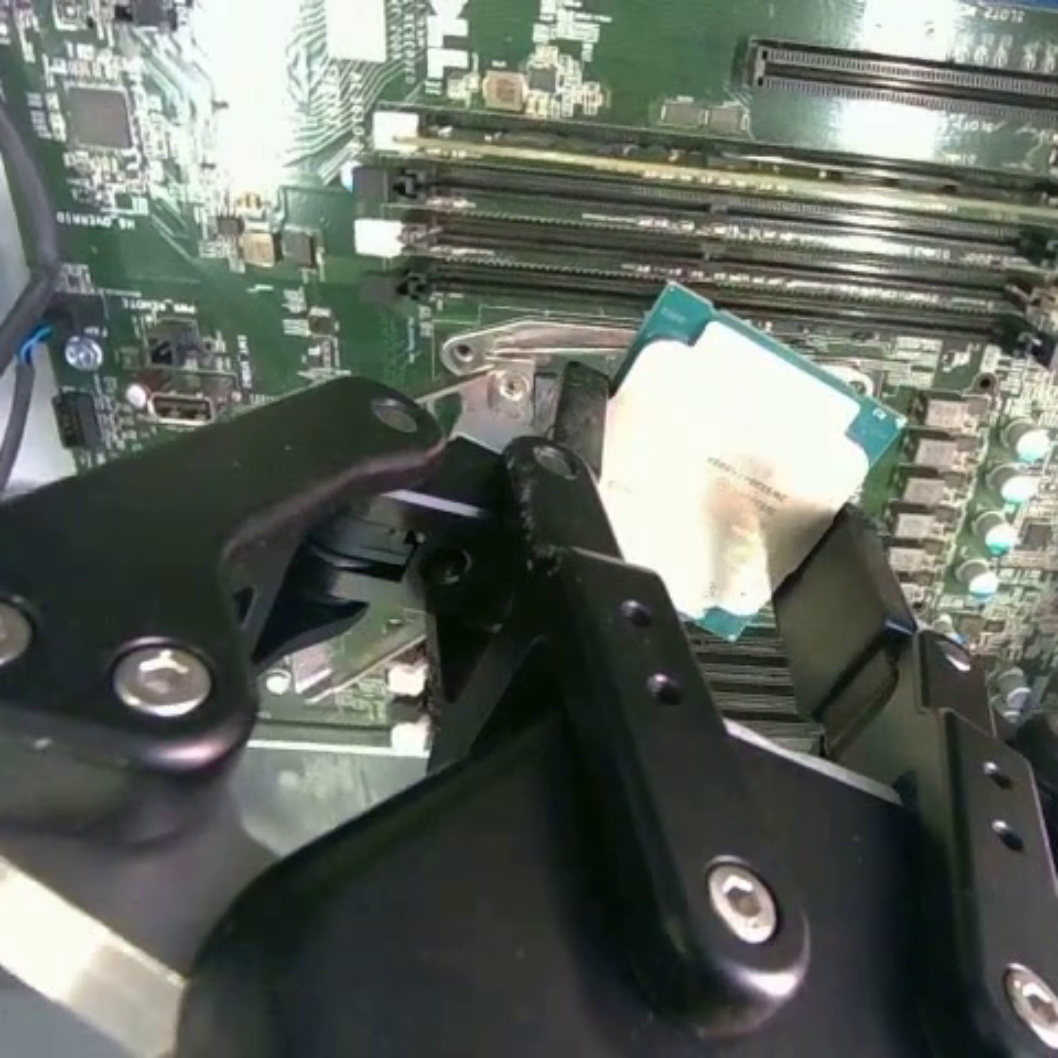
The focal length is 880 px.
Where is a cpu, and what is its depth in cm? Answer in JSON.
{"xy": [743, 463], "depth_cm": 14.2}
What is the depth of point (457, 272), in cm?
19.4
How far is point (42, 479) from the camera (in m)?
0.234
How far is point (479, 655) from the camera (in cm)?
10.5
